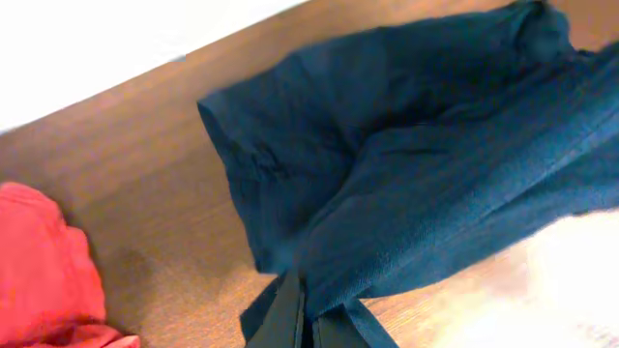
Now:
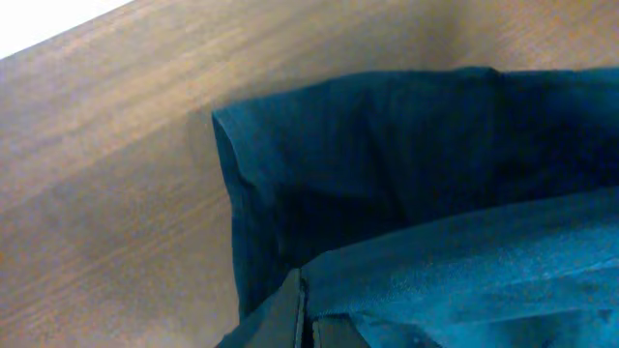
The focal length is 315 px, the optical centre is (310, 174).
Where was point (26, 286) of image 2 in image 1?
[168, 222]
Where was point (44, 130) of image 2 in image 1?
[179, 115]
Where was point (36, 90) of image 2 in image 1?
[174, 88]
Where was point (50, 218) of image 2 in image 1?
[184, 177]
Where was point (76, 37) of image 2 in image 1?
[202, 51]
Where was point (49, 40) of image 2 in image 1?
[183, 53]
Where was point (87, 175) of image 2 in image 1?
[209, 148]
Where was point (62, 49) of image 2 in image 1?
[192, 60]
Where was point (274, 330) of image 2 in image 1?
on the gripper
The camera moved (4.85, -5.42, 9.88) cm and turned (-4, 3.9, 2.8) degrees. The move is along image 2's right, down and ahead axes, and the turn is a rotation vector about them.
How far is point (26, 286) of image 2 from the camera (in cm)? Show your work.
Match in image 1: (168, 222)
Lens distortion: small
Without the rotation = (168, 222) rotated by (4, -3.9, -2.8) degrees = (145, 208)
Disparity in x = 145 - 26 = 119 px
Pixels from centre = 145 - 310 = -165 px
Depth = (focal length * move right - pixels from centre * move ahead) / disparity = (315 * 4.85 - (-165) * 9.88) / 119 = (1527.75 - (-1630.2)) / 119 = 3157.95 / 119 = 26.5 cm
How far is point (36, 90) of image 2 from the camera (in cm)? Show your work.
Match in image 1: (174, 88)
Lens distortion: small
Without the rotation = (174, 88) rotated by (4, -3.9, -2.8) degrees = (140, 68)
Disparity in x = 140 - 36 = 104 px
Pixels from centre = 140 - 310 = -170 px
Depth = (focal length * move right - pixels from centre * move ahead) / disparity = (315 * 4.85 - (-170) * 9.88) / 104 = (1527.75 - (-1679.6)) / 104 = 3207.35 / 104 = 30.8 cm
